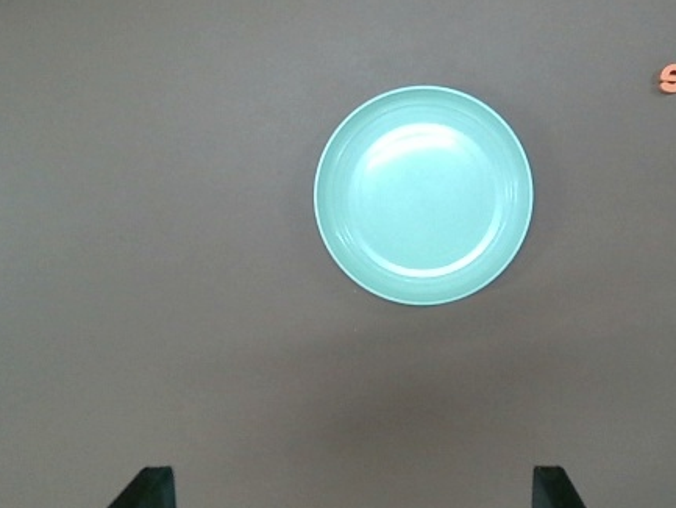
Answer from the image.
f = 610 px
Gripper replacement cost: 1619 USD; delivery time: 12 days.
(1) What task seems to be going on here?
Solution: It isn't clear yet, but the open gripper may be about to pick something up or place something.
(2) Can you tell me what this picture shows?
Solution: A round mint-green plate sits on a plain grey-brown surface, with a small orange S-shaped piece at the right edge and two dark gripper fingers at the bottom.
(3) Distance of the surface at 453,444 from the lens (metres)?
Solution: 0.587
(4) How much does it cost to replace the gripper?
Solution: Replacing the gripper costs 1619 USD.
